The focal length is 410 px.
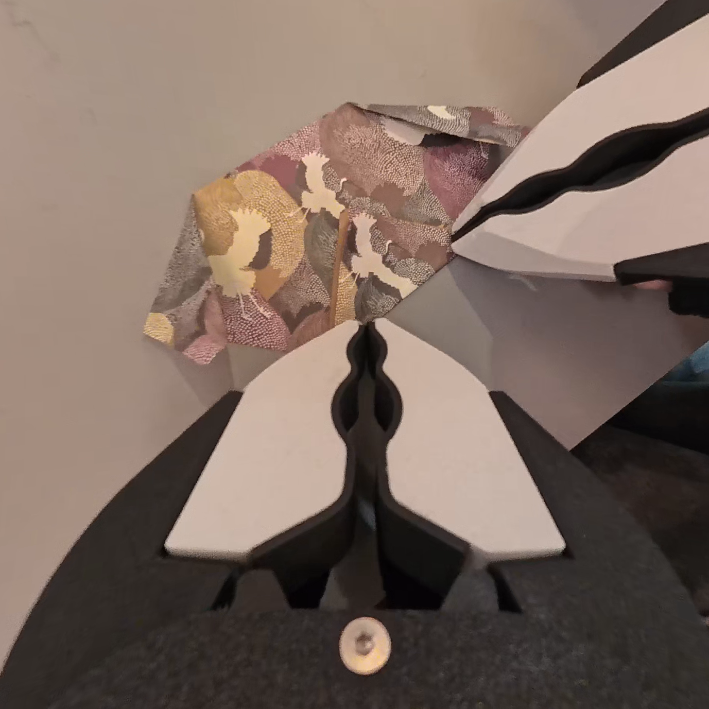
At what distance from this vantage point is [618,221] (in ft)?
0.360

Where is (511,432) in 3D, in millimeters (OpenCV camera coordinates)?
(32, 16, 83)

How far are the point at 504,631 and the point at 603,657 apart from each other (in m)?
0.011

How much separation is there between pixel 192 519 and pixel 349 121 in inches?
5.72

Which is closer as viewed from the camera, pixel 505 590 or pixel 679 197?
pixel 505 590

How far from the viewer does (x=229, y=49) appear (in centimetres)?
15.1

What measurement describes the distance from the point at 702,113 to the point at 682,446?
7.20 inches

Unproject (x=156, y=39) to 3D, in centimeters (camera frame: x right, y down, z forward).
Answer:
(-6.8, -10.8, 14.7)

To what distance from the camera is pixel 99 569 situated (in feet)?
0.203

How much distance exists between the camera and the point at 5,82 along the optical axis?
0.448 ft

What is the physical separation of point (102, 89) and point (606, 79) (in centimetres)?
15.8

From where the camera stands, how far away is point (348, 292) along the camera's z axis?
14.8cm

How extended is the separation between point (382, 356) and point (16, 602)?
4.88 inches

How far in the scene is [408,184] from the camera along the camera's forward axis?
0.157m

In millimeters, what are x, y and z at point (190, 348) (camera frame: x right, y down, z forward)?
(-52, -2, 137)

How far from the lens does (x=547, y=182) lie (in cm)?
12.7

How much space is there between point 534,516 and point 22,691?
0.072 meters

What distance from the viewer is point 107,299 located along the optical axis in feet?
0.440

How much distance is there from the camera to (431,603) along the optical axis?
139 mm
